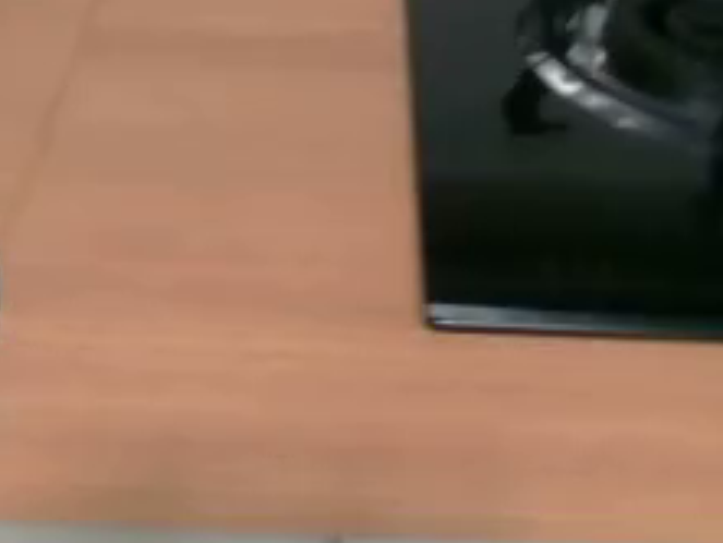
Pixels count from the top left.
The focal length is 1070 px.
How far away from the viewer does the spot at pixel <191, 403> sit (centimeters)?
In camera coordinates, the spot at pixel <191, 403> has a depth of 41.7 cm.

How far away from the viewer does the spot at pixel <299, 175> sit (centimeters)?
In camera coordinates, the spot at pixel <299, 175> has a depth of 52.8 cm.

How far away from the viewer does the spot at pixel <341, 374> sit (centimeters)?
In camera coordinates, the spot at pixel <341, 374> has a depth of 43.6 cm.

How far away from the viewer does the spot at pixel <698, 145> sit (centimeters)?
In camera coordinates, the spot at pixel <698, 145> has a depth of 56.6 cm.

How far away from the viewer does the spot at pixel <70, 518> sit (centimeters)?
In camera coordinates, the spot at pixel <70, 518> has a depth of 39.0 cm.

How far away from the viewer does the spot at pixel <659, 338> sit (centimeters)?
In camera coordinates, the spot at pixel <659, 338> has a depth of 46.3 cm.

